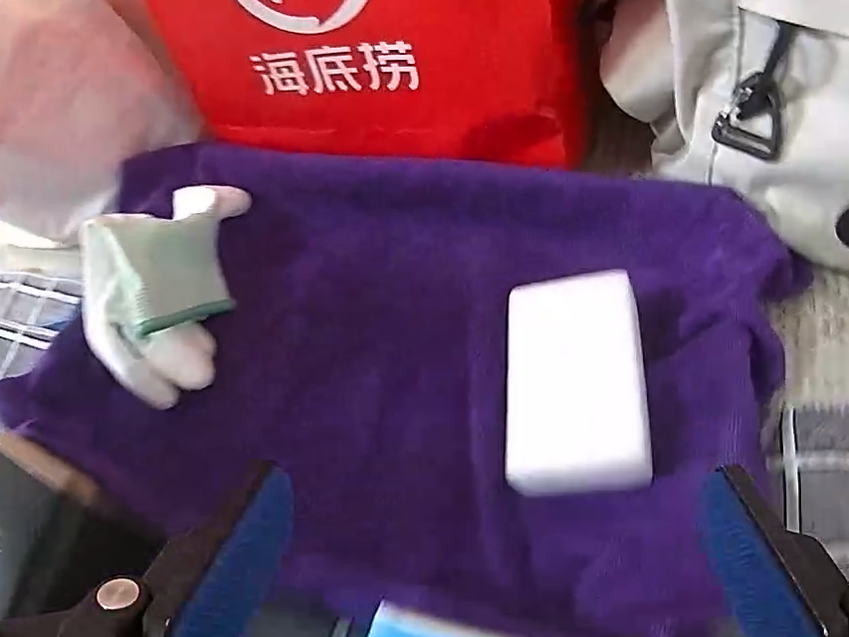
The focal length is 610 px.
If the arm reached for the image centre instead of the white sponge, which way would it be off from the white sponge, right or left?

Left

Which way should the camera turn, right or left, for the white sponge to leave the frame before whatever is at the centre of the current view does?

Left

